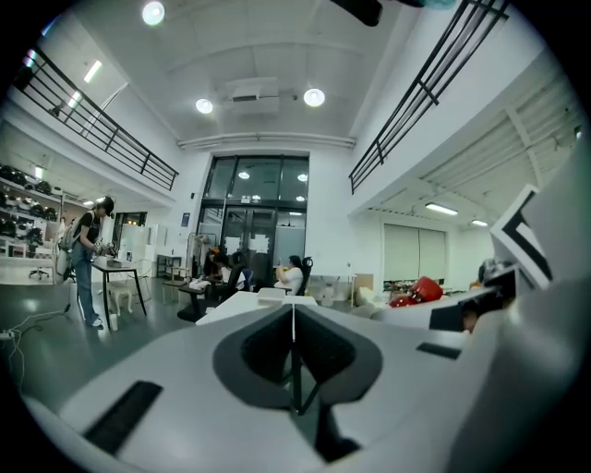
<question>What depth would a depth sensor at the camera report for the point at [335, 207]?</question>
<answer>3.89m</answer>
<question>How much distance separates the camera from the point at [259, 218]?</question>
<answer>4.05m</answer>
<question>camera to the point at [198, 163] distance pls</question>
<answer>3.96m</answer>
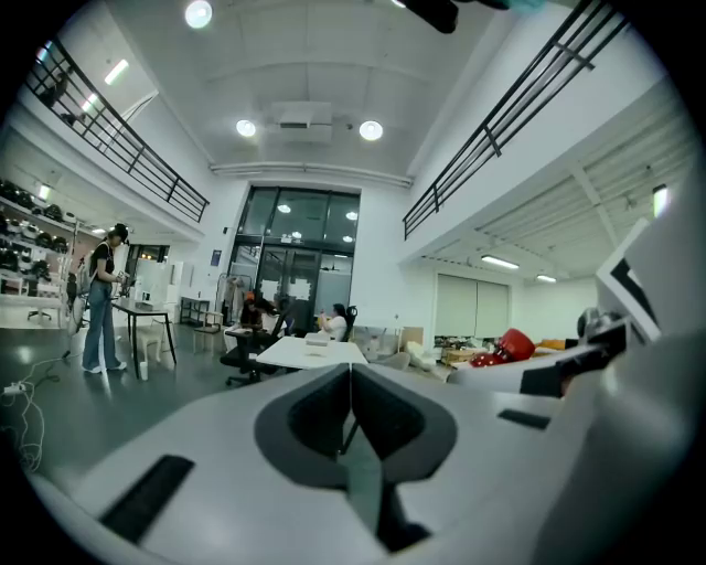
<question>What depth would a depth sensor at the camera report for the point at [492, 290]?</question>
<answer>4.76m</answer>
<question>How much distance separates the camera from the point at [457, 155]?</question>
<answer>2.07m</answer>
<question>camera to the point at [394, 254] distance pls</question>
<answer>4.33m</answer>
